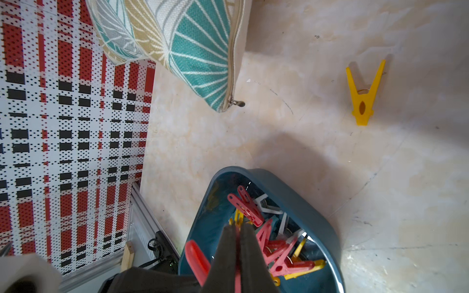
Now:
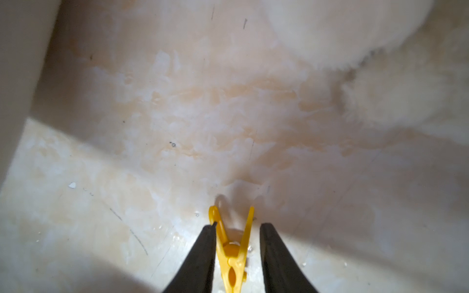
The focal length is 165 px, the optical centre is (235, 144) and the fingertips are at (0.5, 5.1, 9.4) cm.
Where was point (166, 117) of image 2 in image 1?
[313, 19]
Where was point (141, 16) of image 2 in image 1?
out of view
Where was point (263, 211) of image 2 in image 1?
[393, 65]
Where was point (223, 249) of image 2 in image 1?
[356, 91]
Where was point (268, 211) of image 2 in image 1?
[398, 65]
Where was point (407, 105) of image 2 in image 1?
out of view
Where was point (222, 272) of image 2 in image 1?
[354, 105]
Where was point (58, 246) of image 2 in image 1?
[238, 117]
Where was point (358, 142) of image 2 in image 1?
out of view
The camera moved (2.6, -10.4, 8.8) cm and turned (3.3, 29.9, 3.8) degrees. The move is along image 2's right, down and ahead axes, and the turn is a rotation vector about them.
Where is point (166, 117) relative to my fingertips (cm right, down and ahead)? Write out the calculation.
Same point in image 1: (313, 19)
Lens distortion: small, but non-square pixels can throw off triangulation
Estimated depth ~ 12.3 cm
Right of the camera = (x - centre x) * depth / focal length = (166 - 235) * 12.3 / 165 = -5.1 cm
Down from the camera = (y - centre y) * depth / focal length = (117 - 144) * 12.3 / 165 = -2.0 cm
Offset = (right, down, depth) - fingertips = (-5.1, -2.0, 12.3) - (0.5, 5.1, 9.4) = (-5.6, -7.1, 2.9) cm
Between the fingers? no
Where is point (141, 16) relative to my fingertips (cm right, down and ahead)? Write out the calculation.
Same point in image 1: out of view, so can't triangulate
Estimated depth ~ 12.6 cm
Right of the camera ~ -7.2 cm
Down from the camera ~ -9.2 cm
Offset = (right, down, depth) - fingertips = (-7.2, -9.2, 12.6) - (0.5, 5.1, 9.4) = (-7.7, -14.3, 3.2) cm
Between the fingers? no
